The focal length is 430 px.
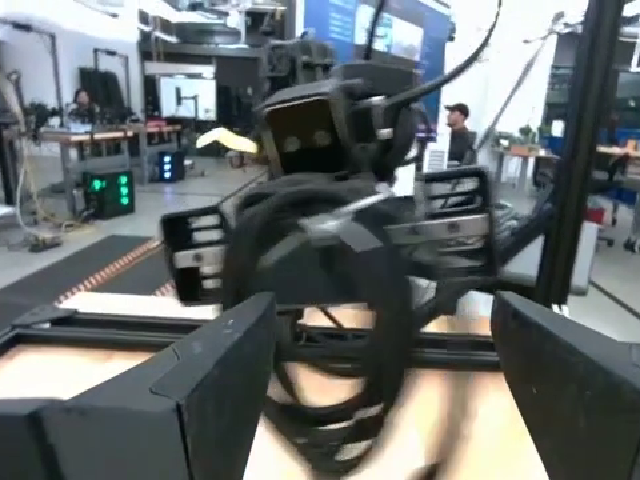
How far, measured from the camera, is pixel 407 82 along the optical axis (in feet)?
1.00

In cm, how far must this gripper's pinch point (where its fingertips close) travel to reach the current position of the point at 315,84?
17.6

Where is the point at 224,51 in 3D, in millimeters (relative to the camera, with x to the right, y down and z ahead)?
(-1101, -2193, 5087)

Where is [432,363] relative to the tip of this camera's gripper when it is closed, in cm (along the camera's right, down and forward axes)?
(13.8, 14.8, 47.0)

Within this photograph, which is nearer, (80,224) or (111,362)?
(111,362)

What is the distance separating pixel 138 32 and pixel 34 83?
4.133ft

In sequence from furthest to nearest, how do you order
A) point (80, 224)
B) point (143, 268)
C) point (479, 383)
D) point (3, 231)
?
point (80, 224), point (3, 231), point (143, 268), point (479, 383)

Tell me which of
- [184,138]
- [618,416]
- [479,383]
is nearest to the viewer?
[618,416]

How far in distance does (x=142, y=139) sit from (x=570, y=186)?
5.19 m

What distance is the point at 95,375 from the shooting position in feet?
1.77

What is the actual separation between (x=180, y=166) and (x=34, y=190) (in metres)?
1.95

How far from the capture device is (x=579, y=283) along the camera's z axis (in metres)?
0.72

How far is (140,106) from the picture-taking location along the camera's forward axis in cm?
512.0

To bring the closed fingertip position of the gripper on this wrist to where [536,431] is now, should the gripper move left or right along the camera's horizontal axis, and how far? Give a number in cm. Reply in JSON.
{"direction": "right", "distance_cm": 2.8}

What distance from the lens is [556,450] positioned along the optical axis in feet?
0.26

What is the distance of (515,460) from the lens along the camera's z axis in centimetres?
42.3

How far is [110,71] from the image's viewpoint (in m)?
4.89

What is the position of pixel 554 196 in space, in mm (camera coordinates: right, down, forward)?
(287, -53, 512)

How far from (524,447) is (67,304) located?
672mm

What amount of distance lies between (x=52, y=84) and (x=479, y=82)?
13.932ft

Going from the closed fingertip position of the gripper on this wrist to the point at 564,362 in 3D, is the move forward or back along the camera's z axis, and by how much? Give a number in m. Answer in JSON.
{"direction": "back", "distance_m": 0.034}

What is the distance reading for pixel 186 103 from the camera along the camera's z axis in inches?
203.01

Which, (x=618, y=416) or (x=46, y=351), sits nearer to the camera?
(x=618, y=416)

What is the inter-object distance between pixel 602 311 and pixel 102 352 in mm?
2989

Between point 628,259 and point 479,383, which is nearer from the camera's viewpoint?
point 479,383

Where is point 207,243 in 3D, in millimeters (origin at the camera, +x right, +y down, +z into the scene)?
(-69, 2, 270)

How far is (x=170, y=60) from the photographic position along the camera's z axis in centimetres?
508.5
